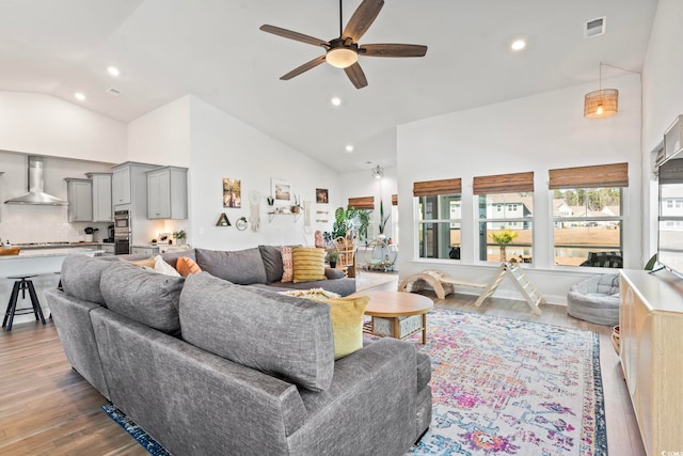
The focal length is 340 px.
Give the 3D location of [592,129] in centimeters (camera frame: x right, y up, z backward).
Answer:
(337, 132, -461)

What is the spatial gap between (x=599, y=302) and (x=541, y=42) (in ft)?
9.93

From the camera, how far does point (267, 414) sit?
1.09m

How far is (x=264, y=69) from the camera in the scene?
5094 millimetres

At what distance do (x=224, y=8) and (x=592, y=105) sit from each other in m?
4.48

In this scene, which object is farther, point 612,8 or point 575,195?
point 575,195

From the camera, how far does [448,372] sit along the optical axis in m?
2.76

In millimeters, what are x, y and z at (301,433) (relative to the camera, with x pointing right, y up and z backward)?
(-127, -650, -1091)

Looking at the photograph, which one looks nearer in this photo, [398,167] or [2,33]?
[2,33]

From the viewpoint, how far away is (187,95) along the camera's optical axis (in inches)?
237

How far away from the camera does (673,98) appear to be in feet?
9.65

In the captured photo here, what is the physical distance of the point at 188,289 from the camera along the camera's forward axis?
1.60 metres

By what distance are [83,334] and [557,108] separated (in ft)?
19.3

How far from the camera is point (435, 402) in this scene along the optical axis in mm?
2312

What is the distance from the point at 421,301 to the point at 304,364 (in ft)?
7.78

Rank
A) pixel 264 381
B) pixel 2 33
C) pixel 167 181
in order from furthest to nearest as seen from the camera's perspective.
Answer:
pixel 167 181, pixel 2 33, pixel 264 381

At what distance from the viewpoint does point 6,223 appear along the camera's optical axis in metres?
6.41

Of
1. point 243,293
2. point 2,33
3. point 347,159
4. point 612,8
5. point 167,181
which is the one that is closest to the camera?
point 243,293

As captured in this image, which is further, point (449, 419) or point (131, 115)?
point (131, 115)

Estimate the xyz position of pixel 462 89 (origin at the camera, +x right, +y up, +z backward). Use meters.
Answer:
(1.76, 2.01, -4.98)

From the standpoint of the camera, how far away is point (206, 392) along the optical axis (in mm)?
1308

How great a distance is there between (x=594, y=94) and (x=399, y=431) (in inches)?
180

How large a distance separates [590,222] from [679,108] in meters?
2.34
